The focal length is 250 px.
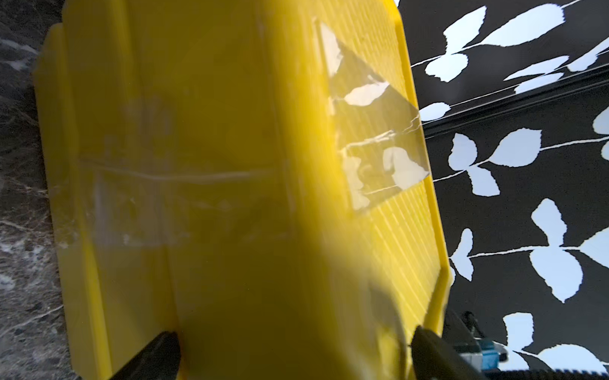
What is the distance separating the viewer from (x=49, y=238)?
6.88 inches

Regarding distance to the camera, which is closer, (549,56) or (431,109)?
(549,56)

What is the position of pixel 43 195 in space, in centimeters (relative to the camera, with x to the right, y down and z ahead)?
(-19.3, 0.4, 17.7)

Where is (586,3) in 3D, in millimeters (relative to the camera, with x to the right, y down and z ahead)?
(395, -244, 384)

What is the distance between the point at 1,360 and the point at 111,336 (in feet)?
0.313

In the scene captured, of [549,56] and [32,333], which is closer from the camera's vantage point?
[32,333]

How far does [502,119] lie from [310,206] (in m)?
0.774

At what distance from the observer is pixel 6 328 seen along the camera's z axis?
0.491ft

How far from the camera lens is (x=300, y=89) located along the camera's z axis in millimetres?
63

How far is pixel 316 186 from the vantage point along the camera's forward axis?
0.064m

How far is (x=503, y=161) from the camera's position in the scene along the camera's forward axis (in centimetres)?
64.0

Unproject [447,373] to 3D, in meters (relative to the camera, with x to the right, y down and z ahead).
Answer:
(0.041, 0.050, 0.075)

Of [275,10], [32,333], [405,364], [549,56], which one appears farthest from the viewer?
[549,56]

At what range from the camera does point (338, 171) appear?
68 millimetres

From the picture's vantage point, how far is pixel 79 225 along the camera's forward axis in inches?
5.53

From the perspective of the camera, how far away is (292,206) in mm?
64

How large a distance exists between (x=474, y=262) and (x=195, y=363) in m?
0.735

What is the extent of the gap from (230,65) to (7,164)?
0.211 metres

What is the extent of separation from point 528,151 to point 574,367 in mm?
433

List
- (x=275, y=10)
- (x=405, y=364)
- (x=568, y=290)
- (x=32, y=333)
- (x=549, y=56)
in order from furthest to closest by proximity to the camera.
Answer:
(x=568, y=290) > (x=549, y=56) > (x=32, y=333) > (x=405, y=364) > (x=275, y=10)

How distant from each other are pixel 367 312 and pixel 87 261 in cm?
15.3

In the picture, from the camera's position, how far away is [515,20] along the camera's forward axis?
39.6cm

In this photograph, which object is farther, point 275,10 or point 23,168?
point 23,168
